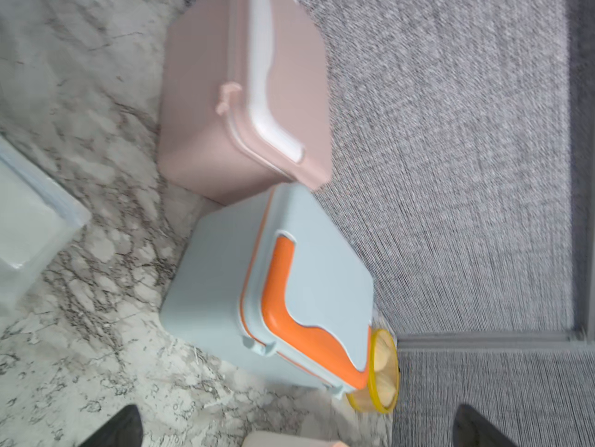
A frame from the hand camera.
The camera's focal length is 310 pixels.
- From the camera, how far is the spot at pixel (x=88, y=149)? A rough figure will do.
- 30 centimetres
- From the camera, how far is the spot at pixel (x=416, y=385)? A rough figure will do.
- 89 centimetres
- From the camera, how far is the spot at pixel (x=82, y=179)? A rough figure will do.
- 29 centimetres
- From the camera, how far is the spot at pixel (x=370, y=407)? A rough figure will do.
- 60 centimetres
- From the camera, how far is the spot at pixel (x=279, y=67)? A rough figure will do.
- 32 centimetres
